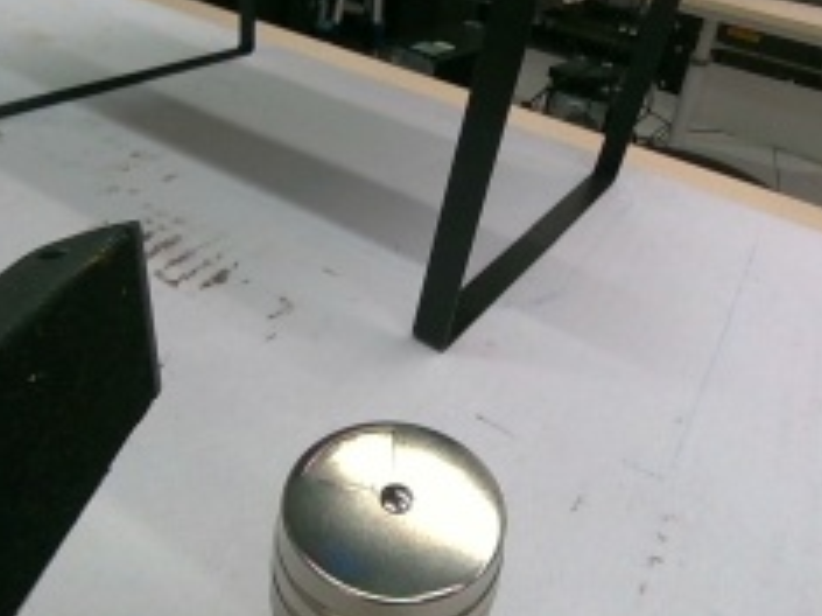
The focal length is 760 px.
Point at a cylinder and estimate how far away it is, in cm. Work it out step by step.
Location: (390, 526)
Opposite edges: (278, 523), (505, 523)
Size in the image = 505 - 278 = 227 px
True size ≈ 3.9 cm
Depth = focal length · true size / size in the image = 760 · 3.9 / 227 = 13.1 cm
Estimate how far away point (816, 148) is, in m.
1.680
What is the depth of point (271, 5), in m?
2.155
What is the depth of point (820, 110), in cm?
164.4
